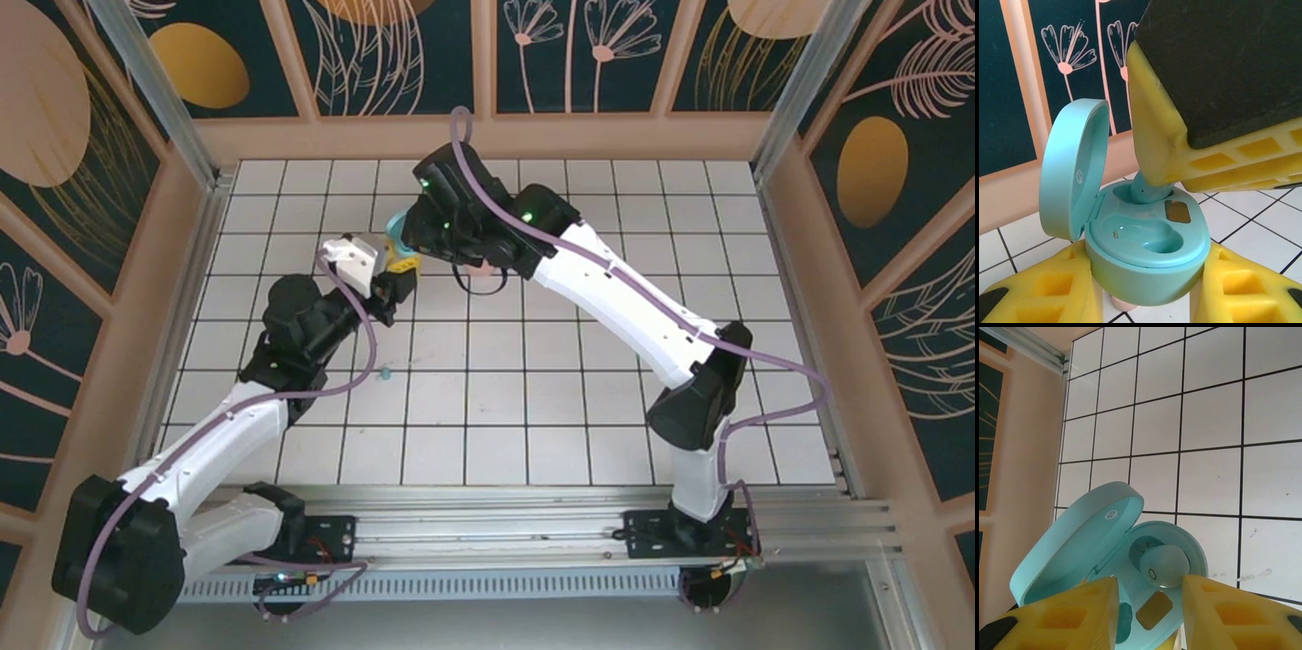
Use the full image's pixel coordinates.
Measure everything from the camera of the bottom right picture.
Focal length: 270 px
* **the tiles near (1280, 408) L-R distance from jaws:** Right: 7 inches
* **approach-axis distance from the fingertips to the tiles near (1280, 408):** 12 inches
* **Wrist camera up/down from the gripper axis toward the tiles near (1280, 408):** Up
